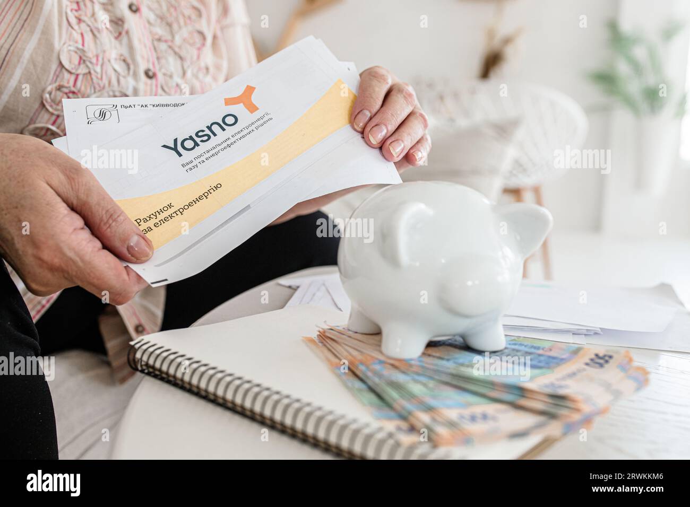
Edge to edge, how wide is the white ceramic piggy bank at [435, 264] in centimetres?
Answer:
Edge to edge, the white ceramic piggy bank at [435, 264] spans 12.5 centimeters.
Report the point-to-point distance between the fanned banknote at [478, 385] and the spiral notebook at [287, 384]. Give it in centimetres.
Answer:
The real-world distance between the fanned banknote at [478, 385] and the spiral notebook at [287, 384] is approximately 10.4 centimeters.
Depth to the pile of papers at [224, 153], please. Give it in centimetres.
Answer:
The camera is separated from the pile of papers at [224, 153] by 56.6 centimeters.
